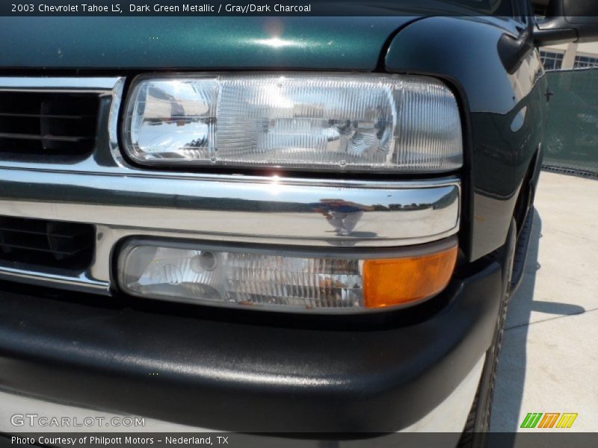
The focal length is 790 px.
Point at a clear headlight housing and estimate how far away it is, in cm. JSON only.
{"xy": [296, 121], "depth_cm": 101.8}
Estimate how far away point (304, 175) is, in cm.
102.0
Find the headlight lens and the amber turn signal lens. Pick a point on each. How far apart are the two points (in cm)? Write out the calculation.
Headlight lens: at (282, 276), depth ~ 104.4 cm
Amber turn signal lens: at (407, 278), depth ~ 104.6 cm
Offset in the image plane ~ 16.5 cm
Depth offset = 104.6 - 104.4 = 0.2 cm
Straight-line distance = sqrt(offset in the image plane**2 + depth offset**2) = sqrt(16.5**2 + 0.2**2) = 16.5 cm
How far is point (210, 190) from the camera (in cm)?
102.5
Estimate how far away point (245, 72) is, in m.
1.021
